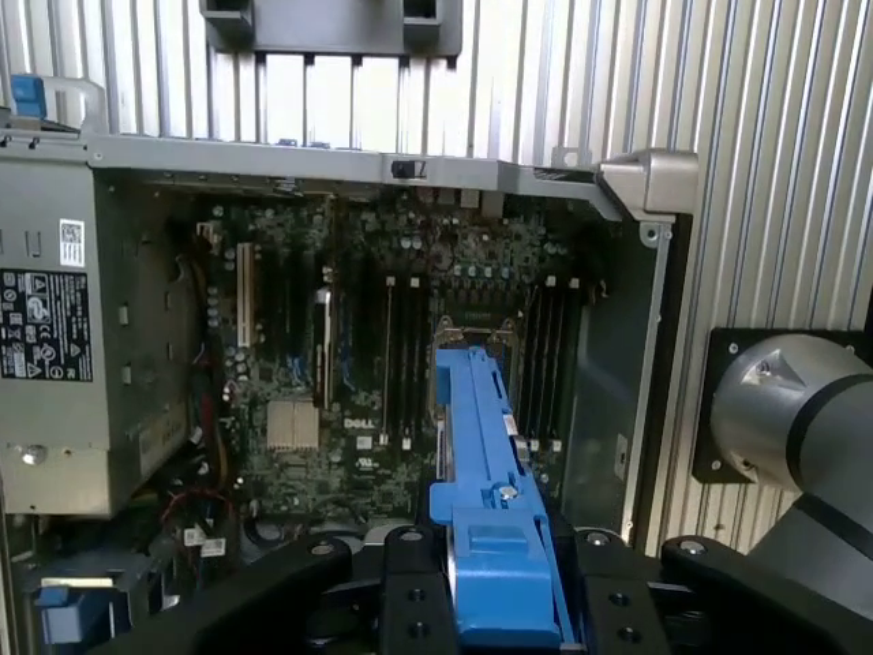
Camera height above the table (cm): 48.9
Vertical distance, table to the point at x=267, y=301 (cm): 1.9
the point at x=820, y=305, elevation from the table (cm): 0.0
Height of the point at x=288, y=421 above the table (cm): 2.4
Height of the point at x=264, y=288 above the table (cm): 1.9
